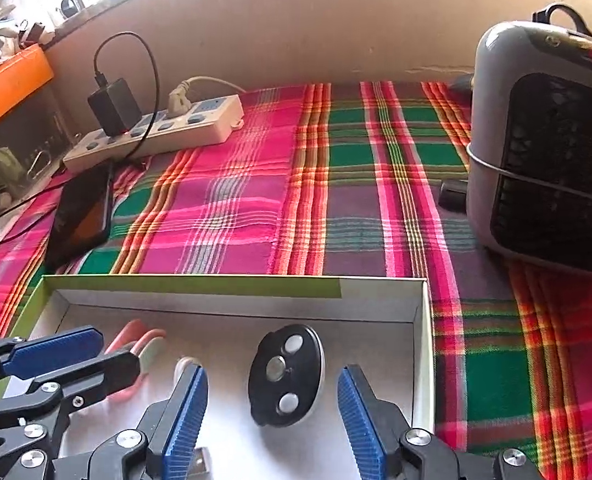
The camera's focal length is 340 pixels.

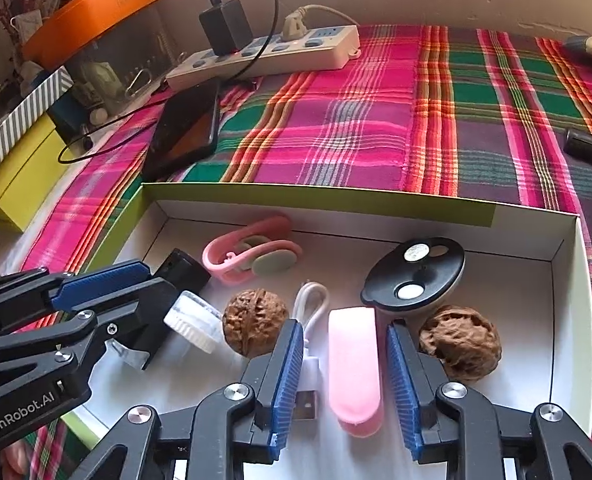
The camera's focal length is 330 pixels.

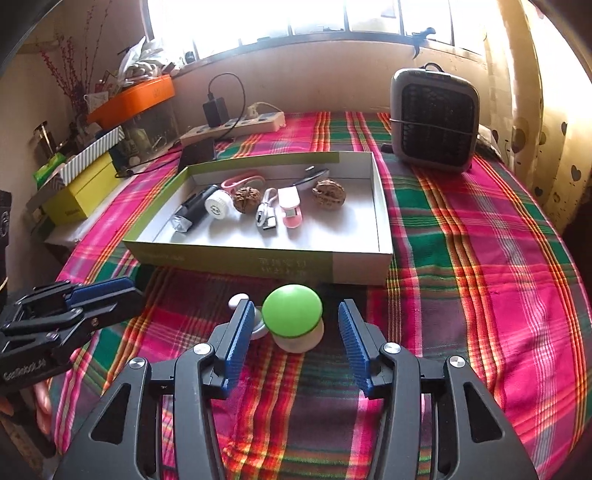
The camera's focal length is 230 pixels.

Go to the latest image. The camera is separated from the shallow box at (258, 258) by 154 mm.
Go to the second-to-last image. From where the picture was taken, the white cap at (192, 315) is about 134 mm away.
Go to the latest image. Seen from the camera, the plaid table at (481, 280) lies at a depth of 137 mm.
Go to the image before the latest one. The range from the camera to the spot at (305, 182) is 200 mm.
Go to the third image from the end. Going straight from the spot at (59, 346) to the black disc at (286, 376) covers 116 mm.
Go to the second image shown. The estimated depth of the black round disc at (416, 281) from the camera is 116 mm.
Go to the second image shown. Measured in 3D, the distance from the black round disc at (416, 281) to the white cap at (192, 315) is 93 mm.
